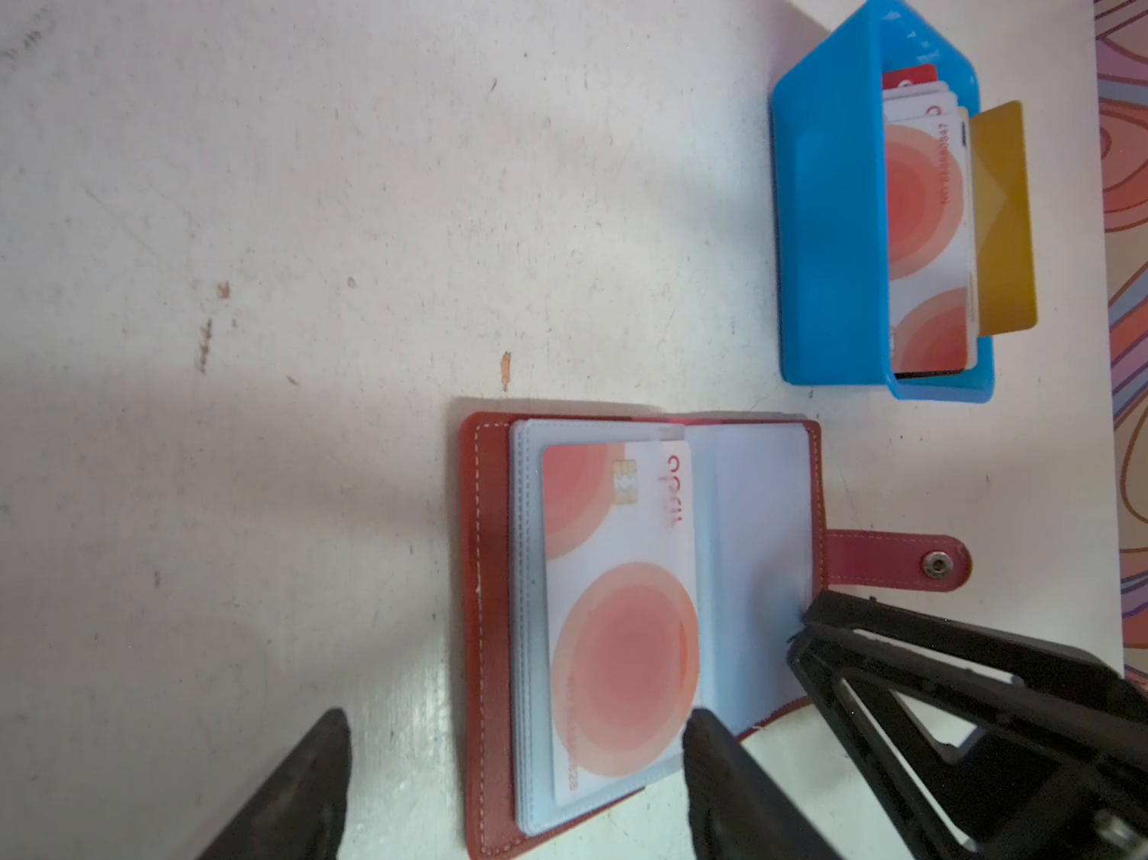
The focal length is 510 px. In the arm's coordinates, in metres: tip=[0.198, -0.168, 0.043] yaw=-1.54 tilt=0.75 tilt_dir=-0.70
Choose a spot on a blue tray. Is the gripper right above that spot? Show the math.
Blue tray: pixel (827, 93)
Spot straight below the gripper: (435, 686)
Error right in the image ≈ 0.132 m
Error up in the image ≈ 0.173 m
Image right, in the arm's axes = (cos(yaw), sin(yaw)) = (cos(-1.54), sin(-1.54)) = (0.031, -1.000)
Image up, in the arm's axes = (-sin(yaw), cos(yaw)) = (1.000, 0.031)
Move = error right × image right + error up × image up = 0.132 × (0.031, -1.000) + 0.173 × (1.000, 0.031) = (0.177, -0.127) m
Goal = tip + move = (0.198, -0.168) + (0.177, -0.127) = (0.375, -0.295) m
Length of the move = √(0.177² + (-0.127)²) = 0.218 m
Lined up (within 0.02 m)? 0.218 ≥ 0.02, so no
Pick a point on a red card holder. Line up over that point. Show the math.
Red card holder: pixel (862, 559)
Spot straight below the gripper: (435, 686)
Error right in the image ≈ 0.177 m
Error up in the image ≈ 0.017 m
Image right, in the arm's axes = (cos(yaw), sin(yaw)) = (cos(-1.54), sin(-1.54)) = (0.031, -1.000)
Image up, in the arm's axes = (-sin(yaw), cos(yaw)) = (1.000, 0.031)
Move = error right × image right + error up × image up = 0.177 × (0.031, -1.000) + 0.017 × (1.000, 0.031) = (0.022, -0.176) m
Goal = tip + move = (0.198, -0.168) + (0.022, -0.176) = (0.220, -0.344) m
Length of the move = √(0.022² + (-0.176)²) = 0.177 m
Lined up before the move (within 0.02 m)? 0.177 ≥ 0.02, so no
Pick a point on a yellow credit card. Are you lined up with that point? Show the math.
Yellow credit card: pixel (1000, 163)
Spot straight below the gripper: (435, 686)
Error right in the image ≈ 0.215 m
Error up in the image ≈ 0.162 m
Image right, in the arm's axes = (cos(yaw), sin(yaw)) = (cos(-1.54), sin(-1.54)) = (0.031, -1.000)
Image up, in the arm's axes = (-sin(yaw), cos(yaw)) = (1.000, 0.031)
Move = error right × image right + error up × image up = 0.215 × (0.031, -1.000) + 0.162 × (1.000, 0.031) = (0.169, -0.210) m
Goal = tip + move = (0.198, -0.168) + (0.169, -0.210) = (0.367, -0.378) m
Length of the move = √(0.169² + (-0.210)²) = 0.270 m
Lined up (within 0.02 m)? 0.270 ≥ 0.02, so no
